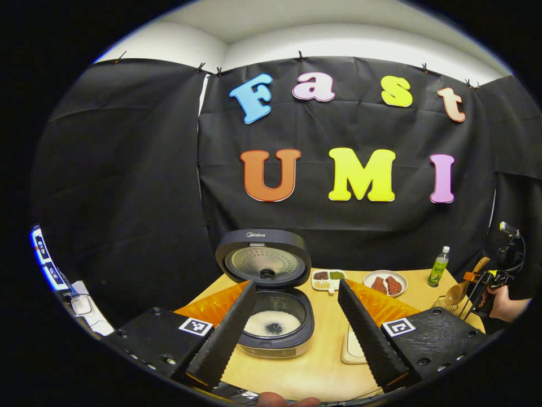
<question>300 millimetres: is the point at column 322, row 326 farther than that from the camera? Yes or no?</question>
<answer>yes</answer>
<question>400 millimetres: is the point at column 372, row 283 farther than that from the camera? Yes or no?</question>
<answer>yes</answer>
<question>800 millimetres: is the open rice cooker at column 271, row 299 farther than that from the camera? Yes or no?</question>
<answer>no</answer>
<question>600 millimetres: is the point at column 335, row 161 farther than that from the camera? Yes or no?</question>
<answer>yes</answer>
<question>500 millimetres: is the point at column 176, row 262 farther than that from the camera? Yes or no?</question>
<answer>yes</answer>
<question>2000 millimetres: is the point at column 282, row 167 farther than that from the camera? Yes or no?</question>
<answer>no</answer>
